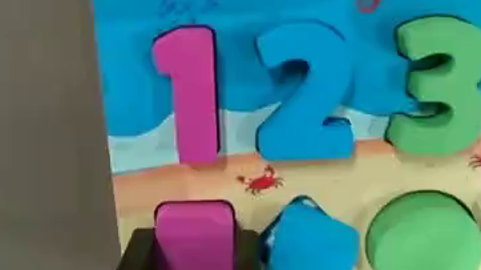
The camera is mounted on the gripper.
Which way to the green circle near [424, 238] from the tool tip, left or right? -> Right.
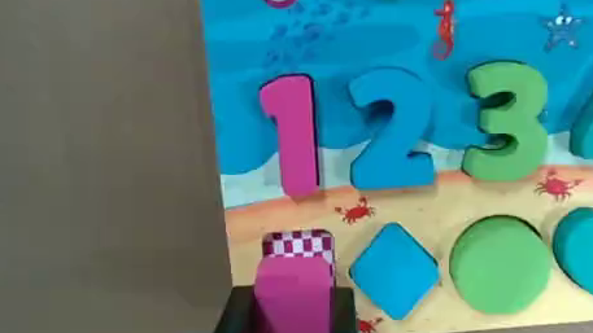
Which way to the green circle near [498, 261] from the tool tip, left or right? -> Right.
